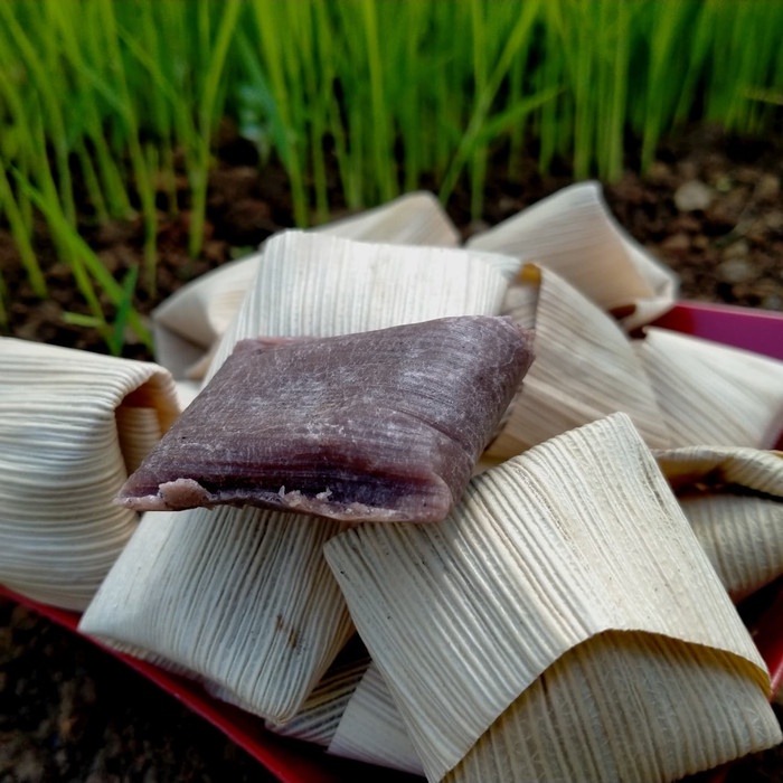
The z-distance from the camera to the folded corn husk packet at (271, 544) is 0.23 m.
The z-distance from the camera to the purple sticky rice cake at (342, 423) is 0.20 m.
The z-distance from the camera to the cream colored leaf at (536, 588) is 0.20 m.
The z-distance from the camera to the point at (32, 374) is 0.26 m.
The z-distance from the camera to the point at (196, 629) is 0.23 m.
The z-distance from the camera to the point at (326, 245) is 0.28 m.
